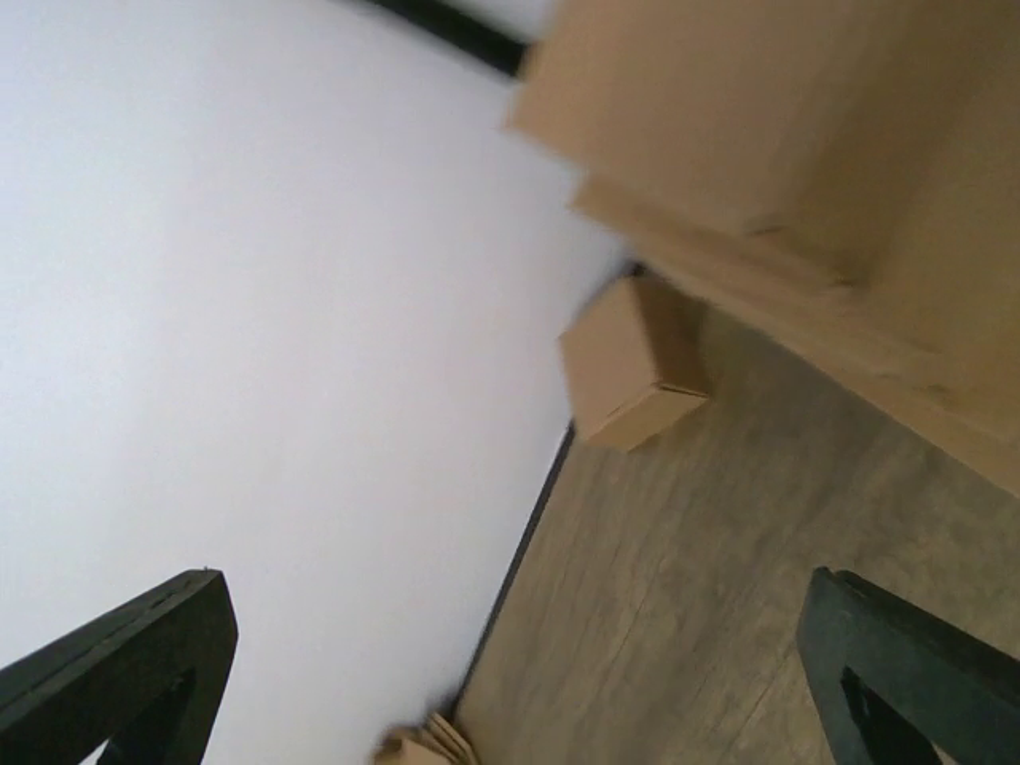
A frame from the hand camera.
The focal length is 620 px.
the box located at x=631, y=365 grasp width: 11.6 centimeters
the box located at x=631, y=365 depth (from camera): 50.2 centimeters
